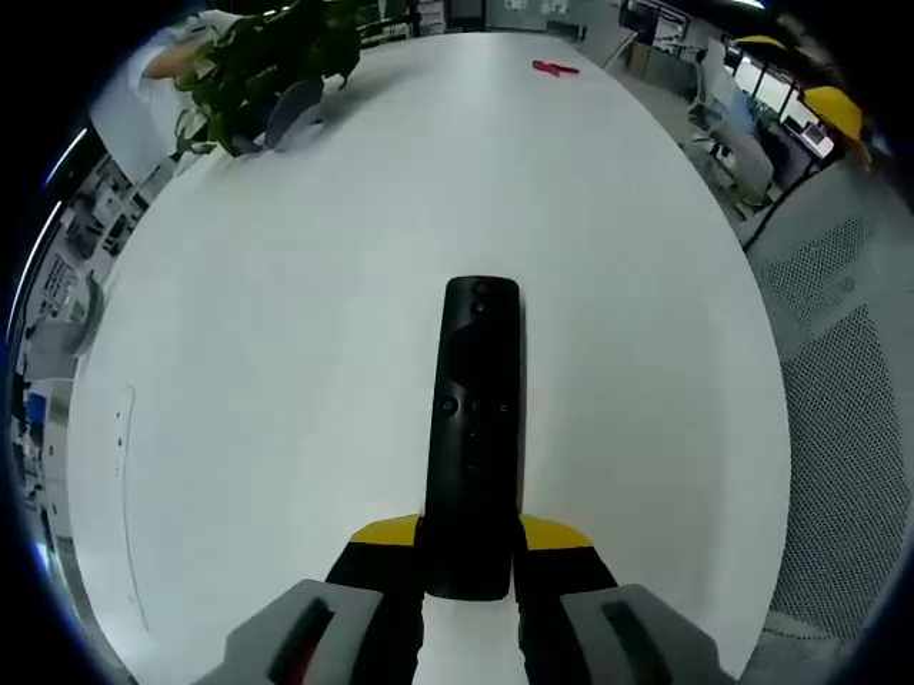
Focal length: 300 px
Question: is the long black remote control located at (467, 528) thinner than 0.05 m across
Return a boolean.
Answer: True

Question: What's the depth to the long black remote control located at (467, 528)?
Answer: 101 mm

